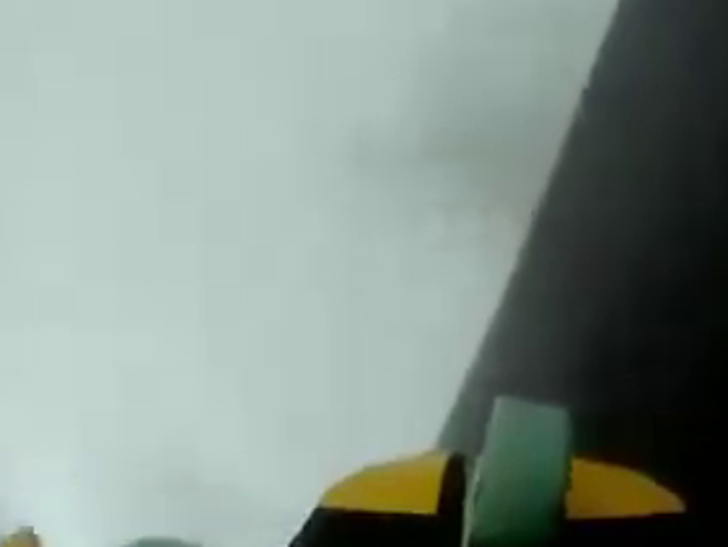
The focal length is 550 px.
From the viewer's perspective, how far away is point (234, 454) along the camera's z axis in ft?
3.238

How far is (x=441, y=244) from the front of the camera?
0.696m

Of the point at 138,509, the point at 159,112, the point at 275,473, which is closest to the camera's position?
the point at 159,112

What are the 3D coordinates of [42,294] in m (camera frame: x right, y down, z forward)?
(-0.653, 0.061, 0.966)

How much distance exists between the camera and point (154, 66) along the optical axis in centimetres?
70.1

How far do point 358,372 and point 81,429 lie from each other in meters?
0.761

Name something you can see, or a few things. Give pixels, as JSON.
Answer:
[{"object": "wider green handle", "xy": [516, 460]}]

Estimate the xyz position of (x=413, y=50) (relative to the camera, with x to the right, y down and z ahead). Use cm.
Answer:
(5.1, -25.8, 60.0)

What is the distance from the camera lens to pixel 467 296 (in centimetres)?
71.9

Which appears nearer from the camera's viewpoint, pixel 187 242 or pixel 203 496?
pixel 187 242

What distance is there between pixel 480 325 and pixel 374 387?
20.1 centimetres

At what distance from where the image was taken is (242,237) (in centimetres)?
77.3

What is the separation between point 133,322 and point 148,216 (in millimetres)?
215

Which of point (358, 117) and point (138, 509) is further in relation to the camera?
point (138, 509)

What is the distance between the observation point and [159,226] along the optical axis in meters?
0.809

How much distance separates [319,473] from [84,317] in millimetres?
520

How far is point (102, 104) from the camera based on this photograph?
0.752 m

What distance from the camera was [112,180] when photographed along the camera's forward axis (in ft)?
2.629
